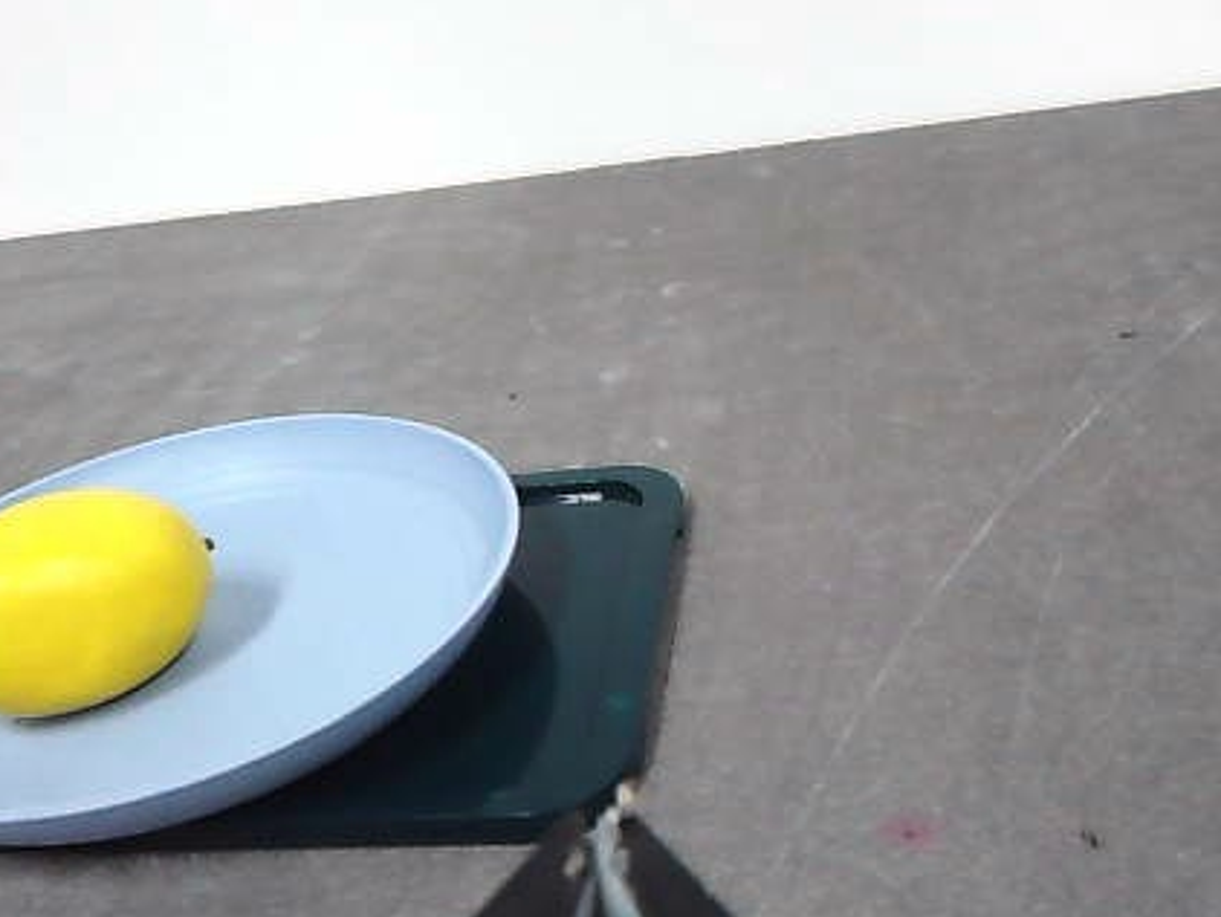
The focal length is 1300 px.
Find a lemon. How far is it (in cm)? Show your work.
Position in the image: (59, 603)
Edge pixels: (56, 493), (56, 715)
Size in the image = 715 − 493 = 222 px
Actual size ≈ 6.0 cm
Depth = focal length × actual size ÷ size in the image = 1300 × 6.0 ÷ 222 = 35.1 cm
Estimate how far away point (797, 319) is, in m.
0.528
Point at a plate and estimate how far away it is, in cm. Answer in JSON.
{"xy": [360, 585], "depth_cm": 39.3}
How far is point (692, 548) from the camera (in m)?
0.400
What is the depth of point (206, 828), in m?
0.323
